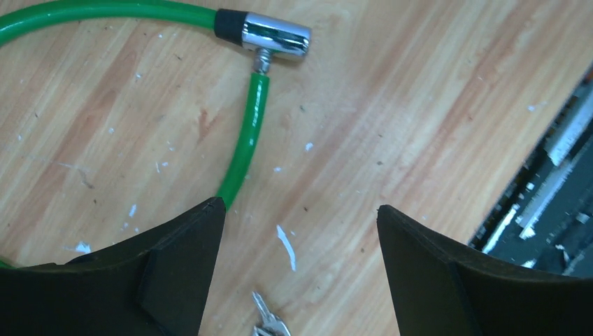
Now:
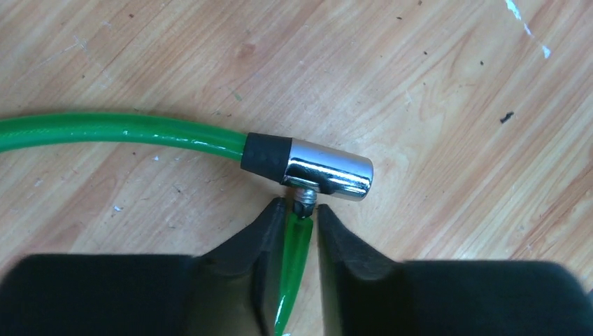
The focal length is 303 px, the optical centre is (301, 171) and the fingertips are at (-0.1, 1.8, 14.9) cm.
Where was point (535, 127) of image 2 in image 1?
out of view
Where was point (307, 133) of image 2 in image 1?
[262, 8]
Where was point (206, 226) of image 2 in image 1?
[202, 83]
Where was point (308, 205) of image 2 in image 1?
[265, 60]
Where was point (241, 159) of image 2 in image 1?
[213, 28]
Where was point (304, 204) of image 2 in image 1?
[261, 59]
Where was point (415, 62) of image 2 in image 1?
out of view
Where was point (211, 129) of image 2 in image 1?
[193, 7]
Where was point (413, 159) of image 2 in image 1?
[355, 12]
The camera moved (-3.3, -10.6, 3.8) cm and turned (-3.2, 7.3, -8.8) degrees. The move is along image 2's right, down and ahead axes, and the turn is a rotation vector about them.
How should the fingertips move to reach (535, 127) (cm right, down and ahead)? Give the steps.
Same point in image 1: out of view, so can't triangulate
Depth ~ 17.3 cm
Right of the camera ~ 13.5 cm
Down from the camera ~ -2.6 cm
Offset = (right, down, depth) - fingertips = (13.5, -2.6, 17.3) - (-0.1, 1.8, 14.9) = (13.6, -4.4, 2.4) cm
Would closing now pinch that exact spot? no
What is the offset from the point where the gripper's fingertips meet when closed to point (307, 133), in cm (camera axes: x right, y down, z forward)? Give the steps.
Same point in image 1: (262, 8)
Lens distortion: small
Without the rotation = (262, 8) rotated by (3.2, -7.3, 8.8) degrees = (248, -25)
Shift in y = -25 - 133 = -158 px
Pixels from centre = -25 - 171 = -196 px
Depth = (focal length * move down - pixels from centre * move ahead) / shift = (303 * (-10.6) - (-196) * 3.8) / (-158) = (-3211.8 - (-744.8)) / (-158) = -2467 / (-158) = 15.6 cm
Right of the camera = (x - centre x) * depth / focal length = (307 - 301) * 15.6 / 303 = 0.3 cm
Down from the camera = (y - centre y) * depth / focal length = (133 - 171) * 15.6 / 303 = -2.0 cm
Offset = (right, down, depth) - fingertips = (0.3, -2.0, 15.6) - (-0.1, 1.8, 14.9) = (0.4, -3.8, 0.7) cm
Would closing now pinch that exact spot? no
